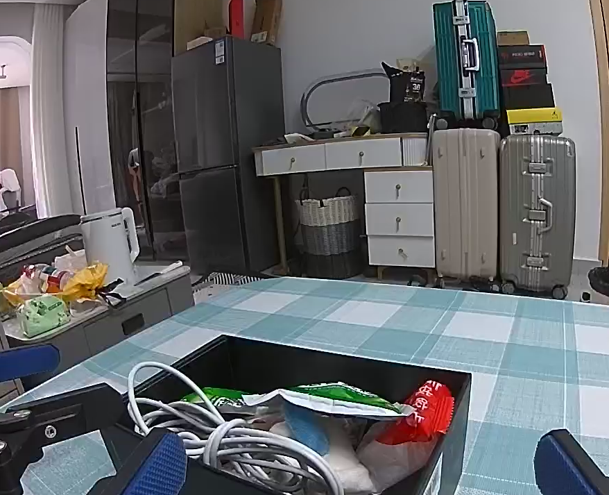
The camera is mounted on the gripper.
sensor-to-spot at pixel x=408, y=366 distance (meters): 0.23
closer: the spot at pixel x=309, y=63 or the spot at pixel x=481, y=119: spot at pixel x=481, y=119
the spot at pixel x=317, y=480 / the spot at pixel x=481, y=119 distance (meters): 1.94
